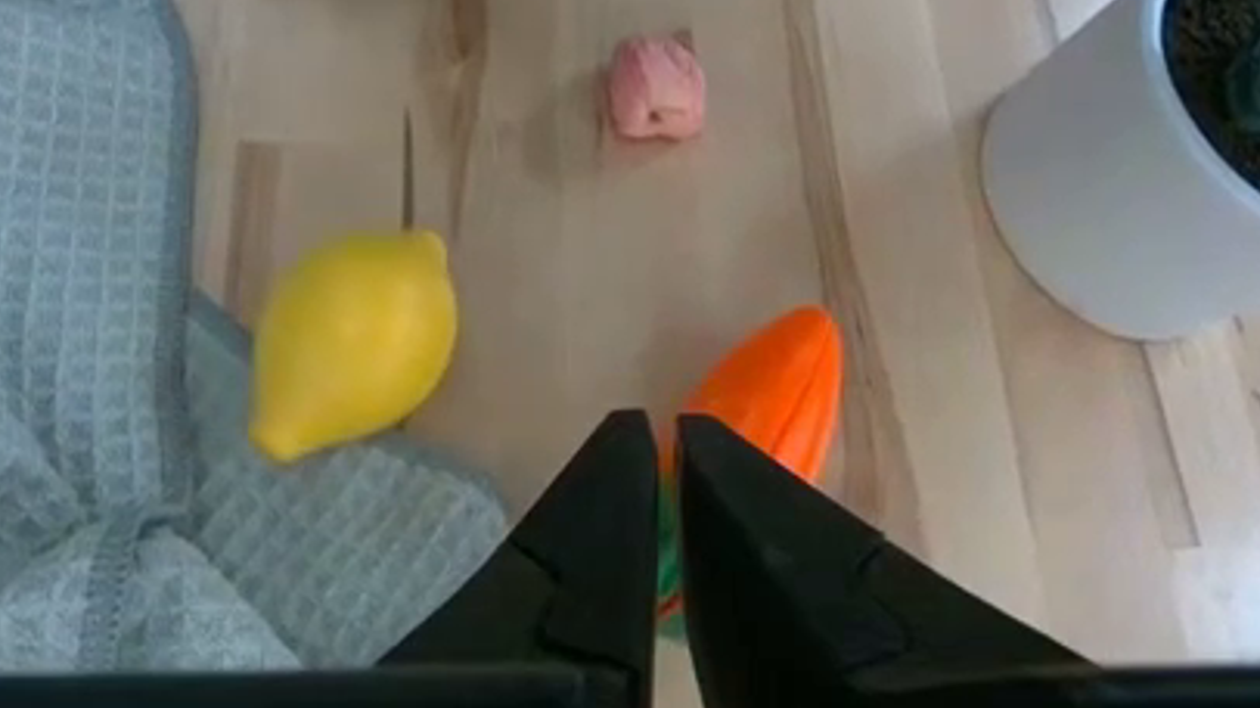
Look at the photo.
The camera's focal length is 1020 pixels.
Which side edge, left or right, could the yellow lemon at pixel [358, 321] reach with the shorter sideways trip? left
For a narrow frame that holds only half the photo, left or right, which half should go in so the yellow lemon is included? left
